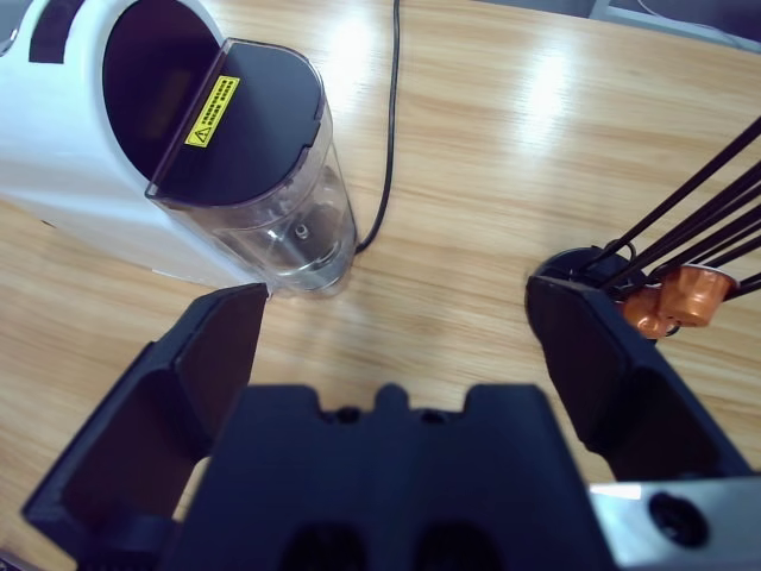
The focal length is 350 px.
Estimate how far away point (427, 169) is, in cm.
36.3
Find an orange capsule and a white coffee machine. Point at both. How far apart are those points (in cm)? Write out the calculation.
Orange capsule: at (696, 290), depth ≈ 17.5 cm
White coffee machine: at (170, 143), depth ≈ 17.8 cm
Gap in the image plane ≈ 27.5 cm
Depth gap = 17.8 − 17.5 = 0.3 cm
Straight-line distance = √(gap in the image plane² + depth gap²) = √(27.5² + 0.3²) = 27.5 cm
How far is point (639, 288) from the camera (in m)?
0.211
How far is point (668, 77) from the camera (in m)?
0.381
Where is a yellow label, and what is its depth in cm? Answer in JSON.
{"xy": [220, 95], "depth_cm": 18.5}
